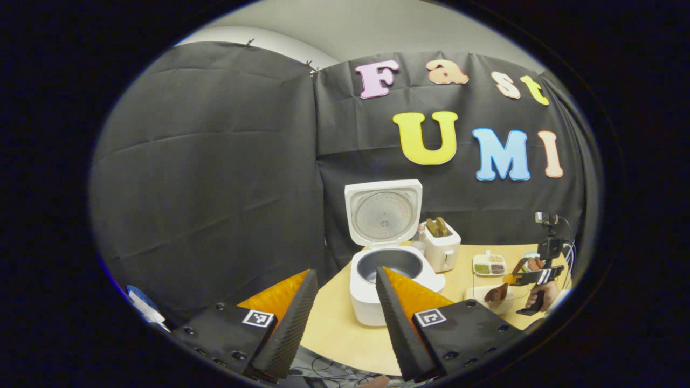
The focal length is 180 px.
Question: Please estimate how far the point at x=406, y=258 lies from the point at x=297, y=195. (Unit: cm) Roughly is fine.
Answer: ~72 cm

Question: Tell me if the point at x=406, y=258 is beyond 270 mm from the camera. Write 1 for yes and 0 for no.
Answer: 1

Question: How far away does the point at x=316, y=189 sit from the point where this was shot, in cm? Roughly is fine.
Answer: It's about 114 cm away.

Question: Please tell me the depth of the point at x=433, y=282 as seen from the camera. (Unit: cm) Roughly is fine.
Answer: About 35 cm.

